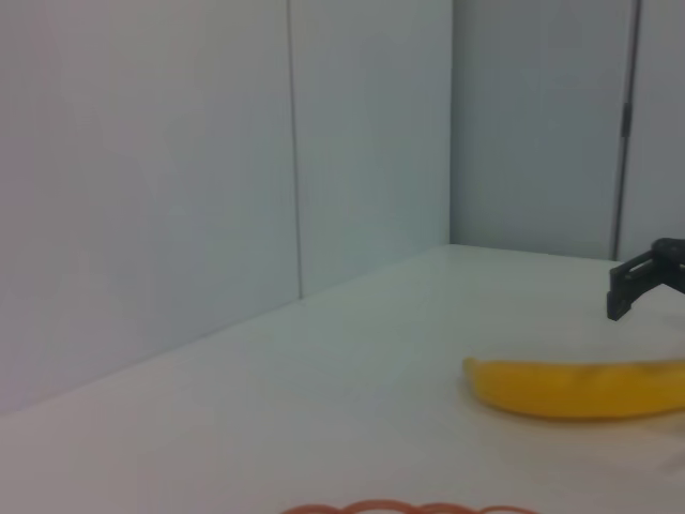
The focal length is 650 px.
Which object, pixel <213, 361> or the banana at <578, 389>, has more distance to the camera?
Pixel <213, 361>.

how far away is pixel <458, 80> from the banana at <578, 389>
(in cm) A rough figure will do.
61 centimetres.

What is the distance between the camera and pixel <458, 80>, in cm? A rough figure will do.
95 centimetres.

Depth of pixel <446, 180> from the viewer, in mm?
977 millimetres.

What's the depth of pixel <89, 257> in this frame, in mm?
527 millimetres.

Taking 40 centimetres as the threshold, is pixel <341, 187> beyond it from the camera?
Yes.

